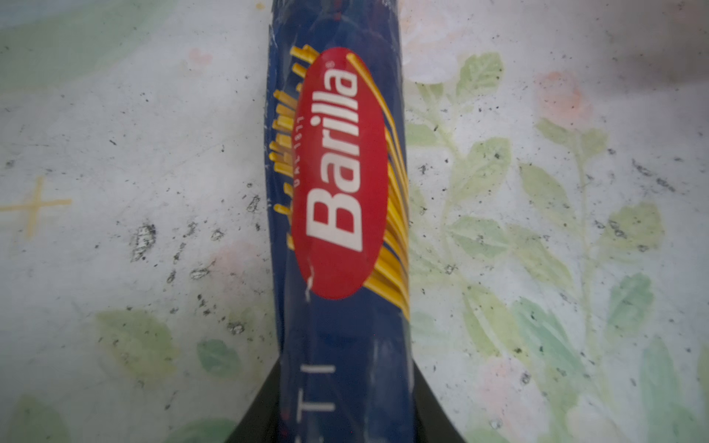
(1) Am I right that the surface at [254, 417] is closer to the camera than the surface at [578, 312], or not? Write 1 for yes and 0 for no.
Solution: 1
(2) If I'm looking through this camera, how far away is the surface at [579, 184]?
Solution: approximately 16.3 centimetres
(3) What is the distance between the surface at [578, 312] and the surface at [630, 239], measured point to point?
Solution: approximately 6.2 centimetres
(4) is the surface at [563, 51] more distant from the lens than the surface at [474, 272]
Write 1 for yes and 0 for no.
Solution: 1
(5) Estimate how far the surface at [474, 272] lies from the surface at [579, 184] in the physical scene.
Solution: approximately 9.7 centimetres
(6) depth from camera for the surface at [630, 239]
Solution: approximately 15.5 centimetres
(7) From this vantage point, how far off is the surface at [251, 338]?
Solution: approximately 12.3 centimetres
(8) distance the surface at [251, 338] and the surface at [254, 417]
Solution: approximately 6.7 centimetres
